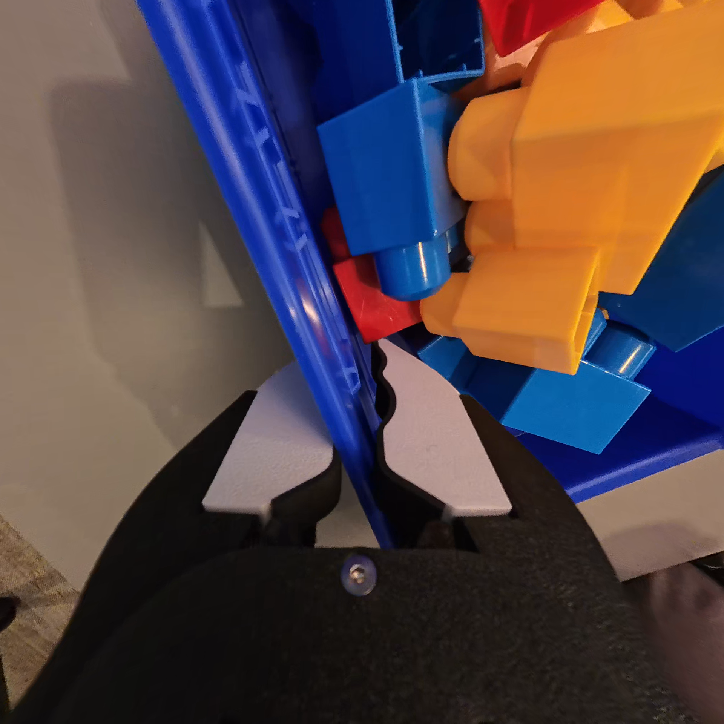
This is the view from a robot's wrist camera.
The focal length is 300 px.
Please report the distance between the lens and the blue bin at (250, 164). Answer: Somewhere near 0.061 m.
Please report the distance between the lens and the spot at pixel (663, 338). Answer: Somewhere near 0.121 m.
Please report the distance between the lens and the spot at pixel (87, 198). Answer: Somewhere near 0.128 m.
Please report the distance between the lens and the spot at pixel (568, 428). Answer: Somewhere near 0.129 m.
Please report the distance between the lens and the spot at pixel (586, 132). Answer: Somewhere near 0.068 m.
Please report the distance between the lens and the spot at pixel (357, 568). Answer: Somewhere near 0.052 m.
